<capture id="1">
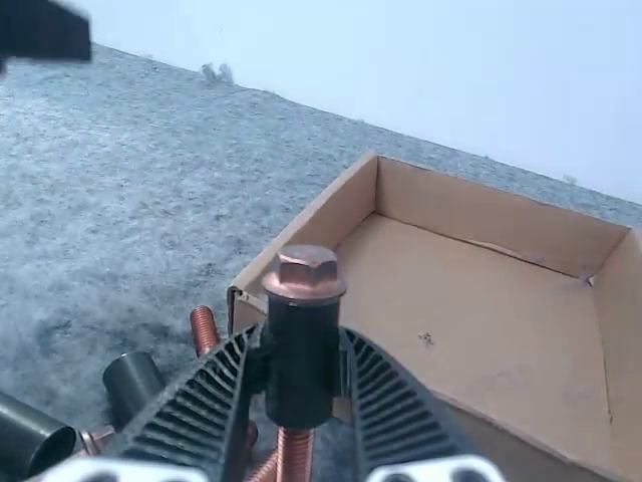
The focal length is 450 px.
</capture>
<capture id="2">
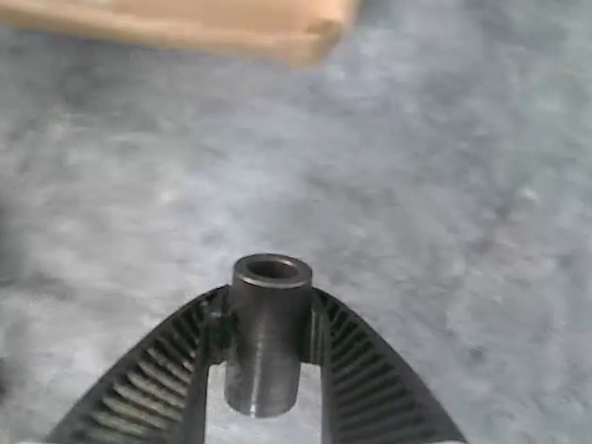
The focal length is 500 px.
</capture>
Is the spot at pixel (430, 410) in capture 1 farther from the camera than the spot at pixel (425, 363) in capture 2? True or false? false
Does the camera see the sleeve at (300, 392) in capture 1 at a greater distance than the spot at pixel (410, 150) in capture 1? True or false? false
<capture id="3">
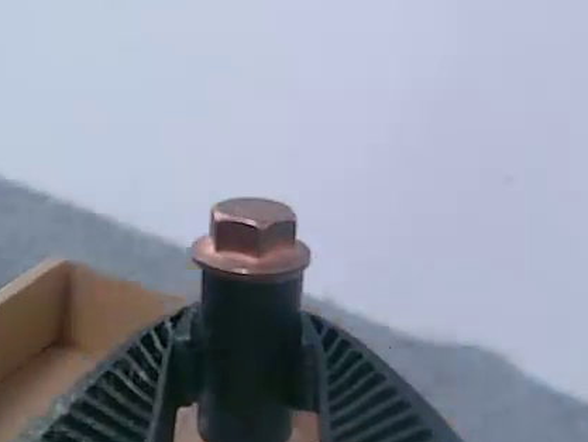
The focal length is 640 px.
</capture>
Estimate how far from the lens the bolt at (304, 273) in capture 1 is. 112 millimetres
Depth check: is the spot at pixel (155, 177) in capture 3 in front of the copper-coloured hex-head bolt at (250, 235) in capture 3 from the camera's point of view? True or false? false
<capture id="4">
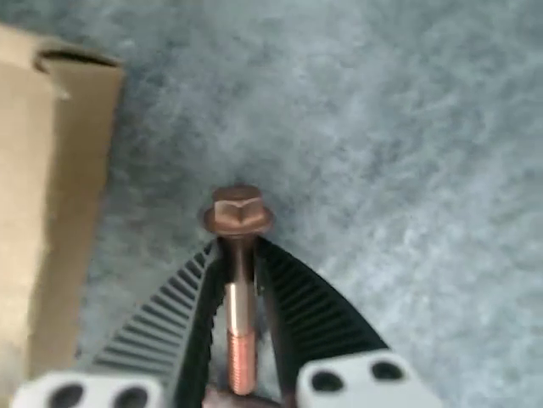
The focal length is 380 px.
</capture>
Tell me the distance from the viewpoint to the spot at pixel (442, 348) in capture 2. 149 millimetres
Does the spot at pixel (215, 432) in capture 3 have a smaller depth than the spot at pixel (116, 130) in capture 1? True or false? true
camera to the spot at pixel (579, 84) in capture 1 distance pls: 400 millimetres
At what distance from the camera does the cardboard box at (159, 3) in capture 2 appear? 134 millimetres
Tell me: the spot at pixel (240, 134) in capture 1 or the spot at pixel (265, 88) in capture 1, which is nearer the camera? the spot at pixel (240, 134) in capture 1
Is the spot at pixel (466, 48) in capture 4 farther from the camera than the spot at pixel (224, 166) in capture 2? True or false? false
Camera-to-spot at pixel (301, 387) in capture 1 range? 120 millimetres
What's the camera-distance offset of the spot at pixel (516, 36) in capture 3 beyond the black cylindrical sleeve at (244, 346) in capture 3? 259 millimetres
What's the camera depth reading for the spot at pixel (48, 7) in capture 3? 414 millimetres
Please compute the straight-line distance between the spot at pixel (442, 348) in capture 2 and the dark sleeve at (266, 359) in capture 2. 60 millimetres
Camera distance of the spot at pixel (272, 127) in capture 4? 109 millimetres
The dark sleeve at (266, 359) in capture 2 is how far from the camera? 115 millimetres
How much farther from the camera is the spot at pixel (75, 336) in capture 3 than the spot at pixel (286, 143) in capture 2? 190 millimetres
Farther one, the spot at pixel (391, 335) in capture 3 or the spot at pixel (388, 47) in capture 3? the spot at pixel (391, 335) in capture 3
